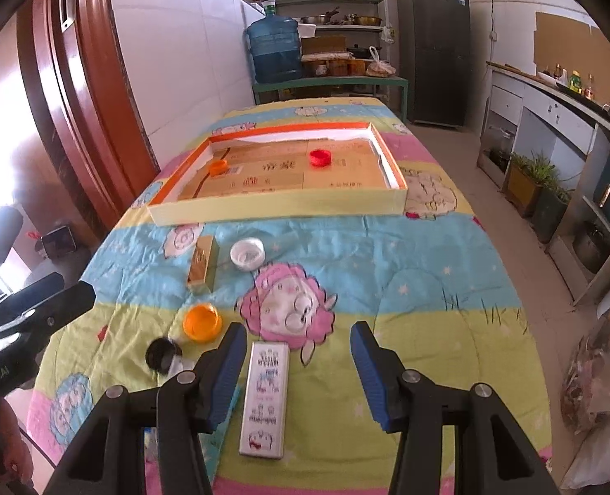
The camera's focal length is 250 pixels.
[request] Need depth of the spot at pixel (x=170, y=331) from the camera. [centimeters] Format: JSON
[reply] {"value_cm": 18.1}
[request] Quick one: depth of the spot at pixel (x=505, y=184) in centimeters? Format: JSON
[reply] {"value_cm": 110.8}
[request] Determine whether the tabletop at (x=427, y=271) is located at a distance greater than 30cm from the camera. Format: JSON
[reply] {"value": false}
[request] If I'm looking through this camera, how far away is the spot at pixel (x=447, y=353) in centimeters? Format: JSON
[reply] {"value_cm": 14.9}
